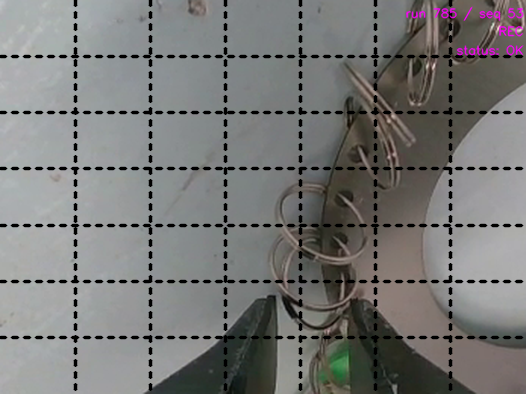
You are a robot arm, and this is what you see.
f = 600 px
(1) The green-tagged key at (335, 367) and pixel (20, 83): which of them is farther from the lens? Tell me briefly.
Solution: Farther: the green-tagged key at (335, 367)
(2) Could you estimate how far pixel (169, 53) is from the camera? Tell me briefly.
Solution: 128 mm from the camera.
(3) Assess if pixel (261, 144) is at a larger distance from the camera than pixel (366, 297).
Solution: No.
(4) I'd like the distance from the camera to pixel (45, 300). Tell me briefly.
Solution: Around 147 mm.
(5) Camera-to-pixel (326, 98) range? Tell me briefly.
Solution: I'd say 138 mm.
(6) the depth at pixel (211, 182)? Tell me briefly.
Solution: Its depth is about 141 mm.
